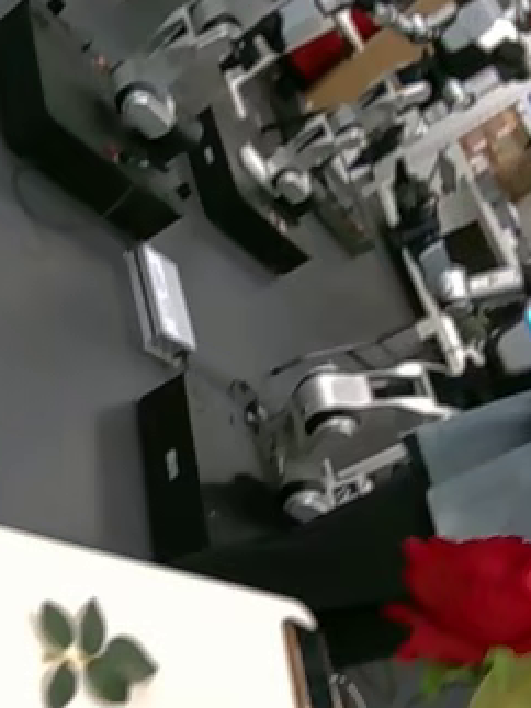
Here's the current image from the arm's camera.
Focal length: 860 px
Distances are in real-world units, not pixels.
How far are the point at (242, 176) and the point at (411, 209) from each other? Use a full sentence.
The distance of the point at (242, 176) from the point at (411, 209) is about 193 cm.
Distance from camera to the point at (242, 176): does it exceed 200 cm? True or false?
true
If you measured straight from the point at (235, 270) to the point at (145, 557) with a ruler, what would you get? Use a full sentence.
The straight-line distance between the point at (235, 270) and the point at (145, 557) is 181 cm.
